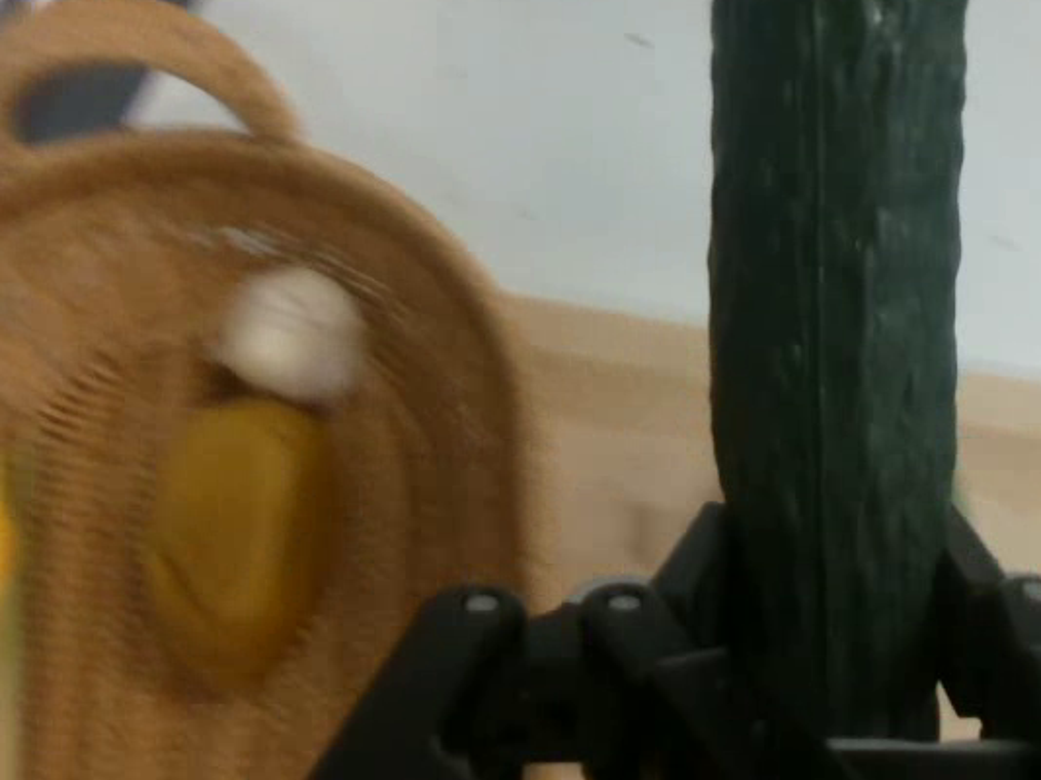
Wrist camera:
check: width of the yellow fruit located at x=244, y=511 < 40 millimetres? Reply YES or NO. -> NO.
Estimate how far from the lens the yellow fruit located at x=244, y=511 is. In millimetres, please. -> Looks like 378 millimetres.
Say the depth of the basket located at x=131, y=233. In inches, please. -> Looks like 16.6 inches.
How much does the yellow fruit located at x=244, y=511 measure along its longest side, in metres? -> close to 0.091 metres
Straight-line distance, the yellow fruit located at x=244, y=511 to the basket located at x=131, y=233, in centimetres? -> Just about 11.6 centimetres.
